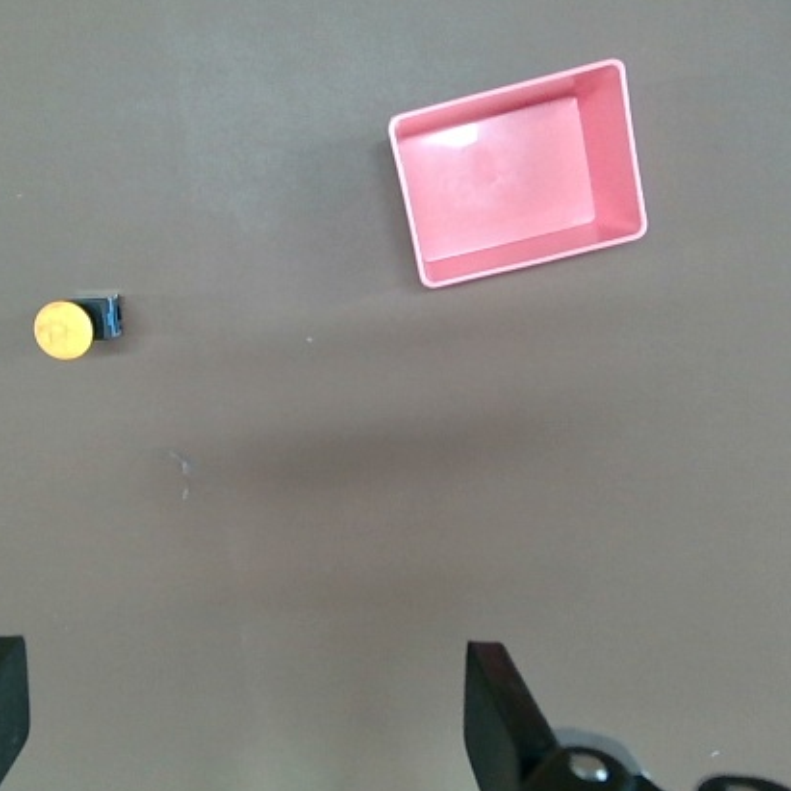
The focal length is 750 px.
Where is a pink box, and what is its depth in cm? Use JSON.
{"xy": [518, 174], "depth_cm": 52.3}
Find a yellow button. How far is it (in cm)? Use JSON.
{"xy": [60, 328], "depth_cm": 49.2}
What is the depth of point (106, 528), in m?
0.611
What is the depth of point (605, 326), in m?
0.549
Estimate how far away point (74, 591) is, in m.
0.626
